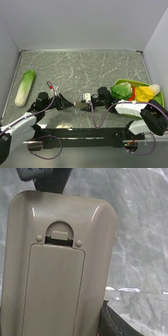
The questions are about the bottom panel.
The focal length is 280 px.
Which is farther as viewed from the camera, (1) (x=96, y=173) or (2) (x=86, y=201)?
(1) (x=96, y=173)

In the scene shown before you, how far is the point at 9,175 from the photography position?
26.1 centimetres

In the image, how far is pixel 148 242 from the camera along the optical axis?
0.879 feet

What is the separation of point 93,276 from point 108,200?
16.0 cm

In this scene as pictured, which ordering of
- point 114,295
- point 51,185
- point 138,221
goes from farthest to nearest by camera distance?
point 138,221 → point 114,295 → point 51,185

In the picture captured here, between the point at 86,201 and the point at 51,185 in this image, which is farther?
the point at 51,185

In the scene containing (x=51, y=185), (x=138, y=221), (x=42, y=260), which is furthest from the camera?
(x=138, y=221)

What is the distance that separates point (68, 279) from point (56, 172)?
0.209 ft

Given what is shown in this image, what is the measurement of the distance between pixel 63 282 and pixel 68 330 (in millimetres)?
23

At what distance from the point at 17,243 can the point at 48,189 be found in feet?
0.152

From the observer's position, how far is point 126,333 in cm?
10.4

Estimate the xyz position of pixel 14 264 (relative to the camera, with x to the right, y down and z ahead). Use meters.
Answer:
(-0.031, 0.005, 0.125)

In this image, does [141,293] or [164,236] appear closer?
[141,293]

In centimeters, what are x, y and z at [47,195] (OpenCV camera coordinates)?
(-1.6, -2.5, 12.6)

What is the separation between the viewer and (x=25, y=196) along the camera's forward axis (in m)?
0.125

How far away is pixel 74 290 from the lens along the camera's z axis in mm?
125

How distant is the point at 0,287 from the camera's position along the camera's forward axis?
220 mm

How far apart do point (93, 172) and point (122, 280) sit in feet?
0.358

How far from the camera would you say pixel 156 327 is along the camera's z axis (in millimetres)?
238

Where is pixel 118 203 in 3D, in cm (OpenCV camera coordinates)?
(3.2, -4.6, 27.6)

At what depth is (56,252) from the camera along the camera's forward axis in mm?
123

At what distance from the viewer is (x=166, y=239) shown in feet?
0.896
